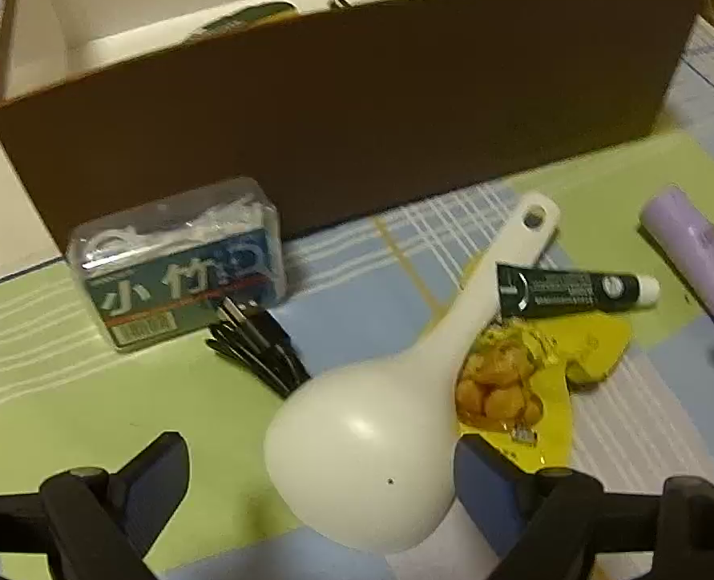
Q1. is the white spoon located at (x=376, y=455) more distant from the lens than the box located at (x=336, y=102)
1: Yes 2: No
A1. 2: No

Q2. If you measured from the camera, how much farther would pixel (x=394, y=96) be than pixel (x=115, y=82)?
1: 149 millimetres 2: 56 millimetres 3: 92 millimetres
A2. 2: 56 millimetres

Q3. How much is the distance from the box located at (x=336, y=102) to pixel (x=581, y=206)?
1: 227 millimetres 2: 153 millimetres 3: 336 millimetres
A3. 2: 153 millimetres

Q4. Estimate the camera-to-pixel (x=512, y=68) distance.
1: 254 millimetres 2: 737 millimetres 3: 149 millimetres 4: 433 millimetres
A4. 1: 254 millimetres

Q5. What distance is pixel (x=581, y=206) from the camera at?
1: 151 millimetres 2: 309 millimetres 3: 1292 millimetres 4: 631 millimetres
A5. 2: 309 millimetres

